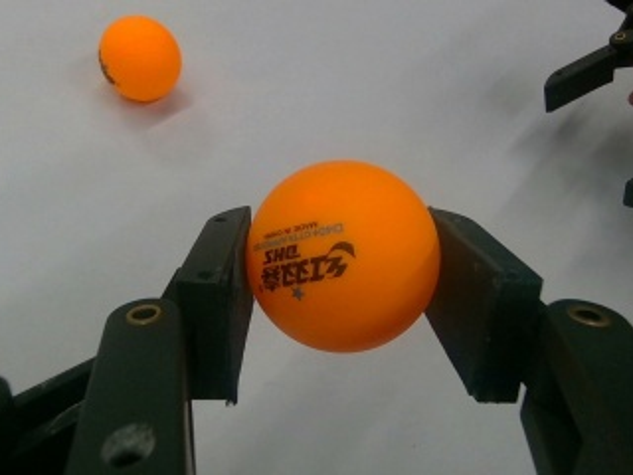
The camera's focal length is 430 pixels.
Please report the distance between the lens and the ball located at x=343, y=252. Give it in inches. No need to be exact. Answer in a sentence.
From the lens, the ball located at x=343, y=252 is about 3 inches away.
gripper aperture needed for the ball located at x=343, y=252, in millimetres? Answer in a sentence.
A grasp on the ball located at x=343, y=252 requires a jaw opening of about 40 millimetres.
